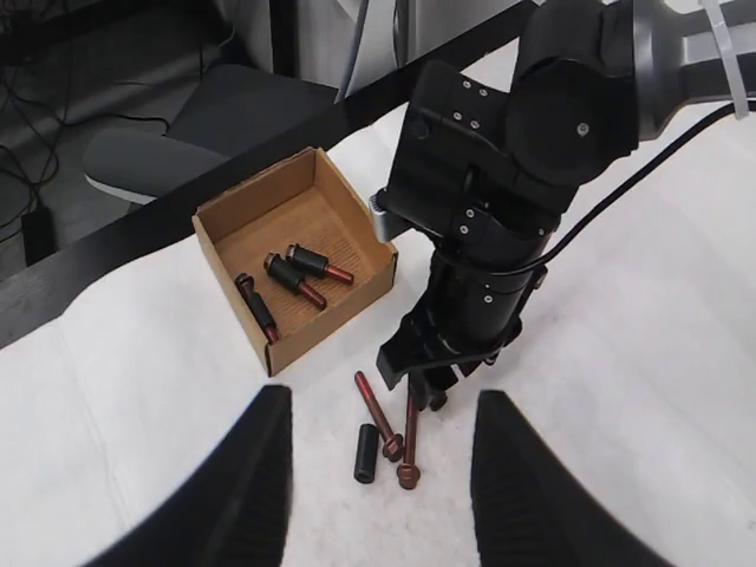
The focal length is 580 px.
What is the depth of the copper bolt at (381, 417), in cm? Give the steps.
Actual span ~ 7.0 cm
Edges: (367, 379), (398, 460)
Apparent span = sqrt((398 - 367)**2 + (460 - 379)**2) = 87 px
Depth = focal length * actual span / apparent span = 580 * 7.0 / 87 = 46.7 cm
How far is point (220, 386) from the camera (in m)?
0.479
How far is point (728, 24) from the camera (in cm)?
24.3
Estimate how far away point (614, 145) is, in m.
0.263
